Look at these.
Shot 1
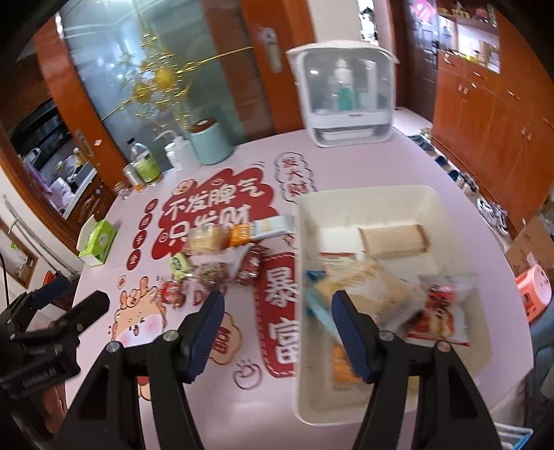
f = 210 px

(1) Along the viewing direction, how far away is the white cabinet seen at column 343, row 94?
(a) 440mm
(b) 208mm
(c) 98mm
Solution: (a)
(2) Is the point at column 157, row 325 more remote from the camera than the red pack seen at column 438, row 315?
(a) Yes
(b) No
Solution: (a)
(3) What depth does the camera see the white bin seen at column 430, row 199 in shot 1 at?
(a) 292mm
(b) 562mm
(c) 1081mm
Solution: (a)
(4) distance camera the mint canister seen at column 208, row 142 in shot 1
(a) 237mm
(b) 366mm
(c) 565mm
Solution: (c)
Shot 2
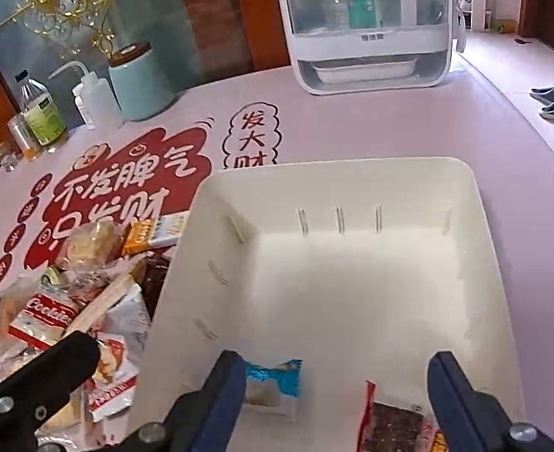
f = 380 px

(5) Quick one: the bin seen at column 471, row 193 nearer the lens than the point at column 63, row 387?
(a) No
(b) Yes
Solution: (a)
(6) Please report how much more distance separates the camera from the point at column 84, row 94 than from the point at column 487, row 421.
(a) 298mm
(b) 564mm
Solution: (b)
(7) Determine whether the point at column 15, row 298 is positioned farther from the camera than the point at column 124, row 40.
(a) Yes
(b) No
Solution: (b)
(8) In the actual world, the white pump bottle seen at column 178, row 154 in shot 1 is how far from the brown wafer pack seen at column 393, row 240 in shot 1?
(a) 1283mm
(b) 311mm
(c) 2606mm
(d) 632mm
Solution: (d)
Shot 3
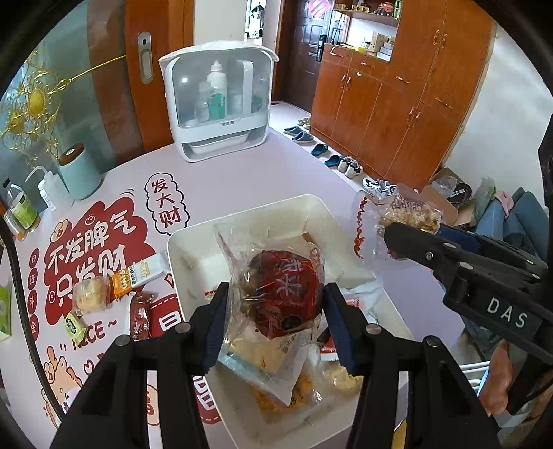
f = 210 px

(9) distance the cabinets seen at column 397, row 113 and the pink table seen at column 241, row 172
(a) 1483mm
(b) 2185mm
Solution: (a)
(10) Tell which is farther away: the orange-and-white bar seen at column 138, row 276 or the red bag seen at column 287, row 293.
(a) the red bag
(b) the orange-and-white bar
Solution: (b)
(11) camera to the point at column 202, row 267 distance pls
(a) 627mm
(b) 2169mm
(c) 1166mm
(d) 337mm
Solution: (d)
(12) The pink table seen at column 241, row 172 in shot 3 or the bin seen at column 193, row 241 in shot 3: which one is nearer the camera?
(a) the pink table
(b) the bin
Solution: (b)
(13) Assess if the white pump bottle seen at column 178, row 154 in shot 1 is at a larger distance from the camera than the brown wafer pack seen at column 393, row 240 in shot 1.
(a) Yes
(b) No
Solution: (a)
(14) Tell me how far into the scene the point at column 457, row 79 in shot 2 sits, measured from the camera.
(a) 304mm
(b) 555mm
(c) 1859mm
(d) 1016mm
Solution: (b)
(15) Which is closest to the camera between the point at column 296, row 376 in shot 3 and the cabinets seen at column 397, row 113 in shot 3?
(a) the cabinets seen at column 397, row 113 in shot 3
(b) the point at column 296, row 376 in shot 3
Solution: (b)
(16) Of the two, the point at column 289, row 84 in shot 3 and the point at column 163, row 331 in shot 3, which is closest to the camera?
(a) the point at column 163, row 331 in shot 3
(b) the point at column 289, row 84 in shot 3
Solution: (a)
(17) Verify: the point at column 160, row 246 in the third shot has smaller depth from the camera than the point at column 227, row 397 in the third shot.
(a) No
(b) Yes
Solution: (a)
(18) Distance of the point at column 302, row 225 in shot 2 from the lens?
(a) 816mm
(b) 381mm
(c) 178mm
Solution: (b)
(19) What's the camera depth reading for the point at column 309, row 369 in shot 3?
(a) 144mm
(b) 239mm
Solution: (b)
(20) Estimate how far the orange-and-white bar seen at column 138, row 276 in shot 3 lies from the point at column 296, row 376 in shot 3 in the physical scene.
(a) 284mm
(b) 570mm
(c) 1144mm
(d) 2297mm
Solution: (a)
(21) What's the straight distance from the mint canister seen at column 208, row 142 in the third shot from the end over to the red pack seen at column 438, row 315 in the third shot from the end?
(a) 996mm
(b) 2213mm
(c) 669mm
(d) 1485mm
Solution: (c)
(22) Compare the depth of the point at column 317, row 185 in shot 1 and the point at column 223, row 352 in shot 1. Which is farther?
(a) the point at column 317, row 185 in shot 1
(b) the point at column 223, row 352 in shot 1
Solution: (a)
